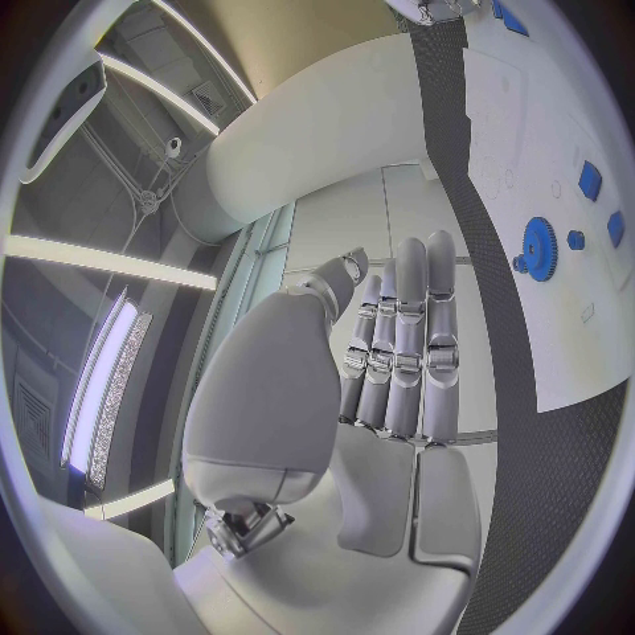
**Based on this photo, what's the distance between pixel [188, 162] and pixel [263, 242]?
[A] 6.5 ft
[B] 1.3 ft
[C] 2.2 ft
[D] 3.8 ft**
[D]

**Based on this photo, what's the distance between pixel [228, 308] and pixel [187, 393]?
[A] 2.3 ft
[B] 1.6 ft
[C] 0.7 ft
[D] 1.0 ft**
[A]

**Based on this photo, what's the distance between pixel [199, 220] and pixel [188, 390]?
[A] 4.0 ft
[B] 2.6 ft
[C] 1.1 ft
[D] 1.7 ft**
[A]

